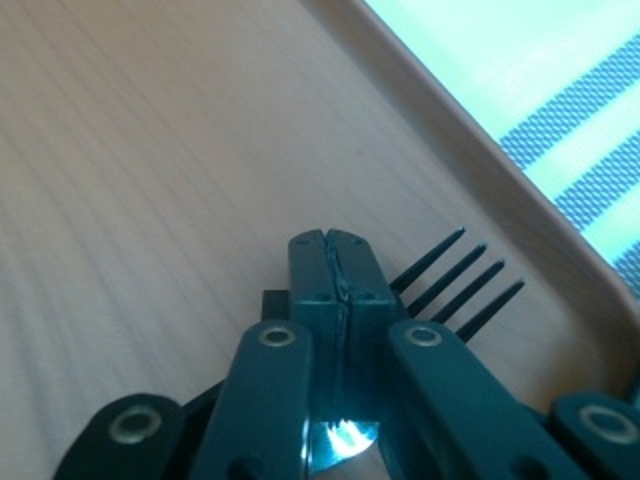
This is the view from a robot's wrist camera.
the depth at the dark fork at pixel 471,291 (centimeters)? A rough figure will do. About 12 centimeters.
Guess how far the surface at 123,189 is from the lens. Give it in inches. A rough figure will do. About 5 inches.
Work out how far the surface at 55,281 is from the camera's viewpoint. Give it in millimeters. About 108 millimeters.
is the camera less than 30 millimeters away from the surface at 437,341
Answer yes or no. No.
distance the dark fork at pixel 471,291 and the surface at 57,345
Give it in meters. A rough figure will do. About 0.11 meters.
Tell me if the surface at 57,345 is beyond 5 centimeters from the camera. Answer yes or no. Yes.
